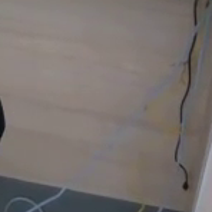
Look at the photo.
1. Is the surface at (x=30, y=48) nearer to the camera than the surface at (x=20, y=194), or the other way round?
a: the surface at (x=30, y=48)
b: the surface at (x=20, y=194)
a
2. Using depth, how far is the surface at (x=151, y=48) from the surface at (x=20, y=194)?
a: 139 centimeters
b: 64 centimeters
b
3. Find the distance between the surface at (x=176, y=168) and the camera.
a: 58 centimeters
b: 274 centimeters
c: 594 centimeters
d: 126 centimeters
d
